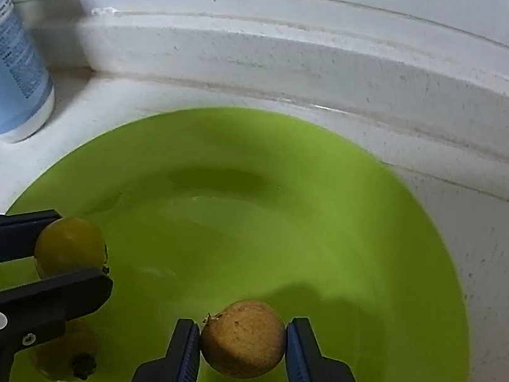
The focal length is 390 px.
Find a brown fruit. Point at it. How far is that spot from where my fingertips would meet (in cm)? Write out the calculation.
Where the fingertips would meet: pixel (244, 331), depth ≈ 12.9 cm
Brown fruit: pixel (244, 338), depth ≈ 11.1 cm
Forward = object depth − fingertip depth = 11.1 − 12.9 = -1.8 cm
Right of the fingertips ≈ 0.0 cm
Down from the fingertips ≈ -0.3 cm
Distance = √(forward² + right² + down²) = √((-1.8)² + 0.0² + (-0.3)²) = 1.8 cm
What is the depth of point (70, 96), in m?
0.25
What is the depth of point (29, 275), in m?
0.16
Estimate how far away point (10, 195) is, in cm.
20.7
